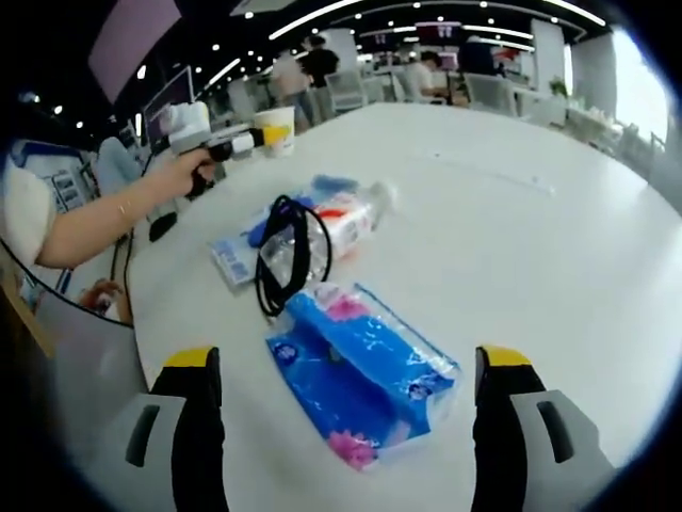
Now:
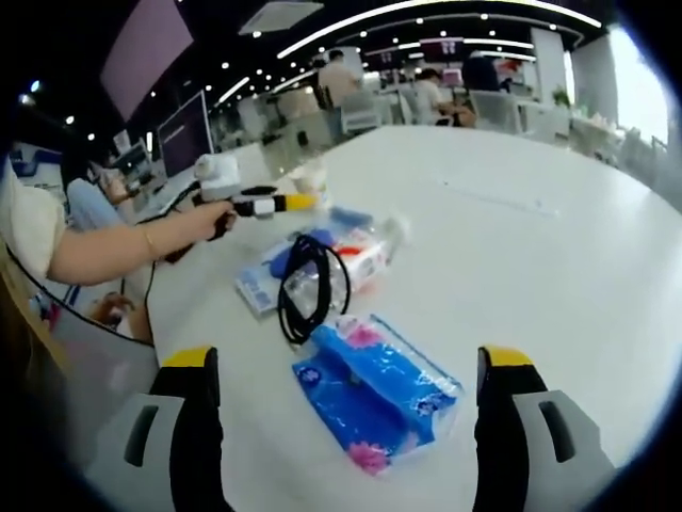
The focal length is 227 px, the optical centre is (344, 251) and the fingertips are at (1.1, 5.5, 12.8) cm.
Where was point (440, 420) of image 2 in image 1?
[435, 405]
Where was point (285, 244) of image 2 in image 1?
[265, 214]
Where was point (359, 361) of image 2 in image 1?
[340, 335]
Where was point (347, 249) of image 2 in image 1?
[330, 211]
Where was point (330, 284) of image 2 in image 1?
[310, 249]
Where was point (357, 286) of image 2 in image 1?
[340, 252]
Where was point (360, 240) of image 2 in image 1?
[344, 203]
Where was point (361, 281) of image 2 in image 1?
[344, 247]
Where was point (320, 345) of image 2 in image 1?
[296, 316]
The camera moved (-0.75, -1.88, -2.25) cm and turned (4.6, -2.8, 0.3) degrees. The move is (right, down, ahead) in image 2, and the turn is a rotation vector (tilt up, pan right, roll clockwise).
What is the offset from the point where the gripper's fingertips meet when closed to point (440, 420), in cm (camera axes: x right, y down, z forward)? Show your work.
In image 1: (435, 405)
Lens distortion: too large to triangulate
Depth by eye ≈ 13.3 cm
Right of the camera ≈ 7.7 cm
Down from the camera ≈ 13.6 cm
From the fingertips = (right, down, depth) − fingertips = (7.7, 13.6, 13.3) − (1.1, 5.5, 12.8) = (6.6, 8.1, 0.5) cm
Would closing now pinch that exact spot? no
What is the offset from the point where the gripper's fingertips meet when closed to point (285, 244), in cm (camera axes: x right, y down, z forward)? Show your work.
In image 1: (265, 214)
Lens distortion: too large to triangulate
Depth by eye ≈ 36.2 cm
Right of the camera ≈ -9.8 cm
Down from the camera ≈ -1.2 cm
From the fingertips = (right, down, depth) − fingertips = (-9.8, -1.2, 36.2) − (1.1, 5.5, 12.8) = (-10.9, -6.7, 23.4) cm
Would closing now pinch that exact spot? no
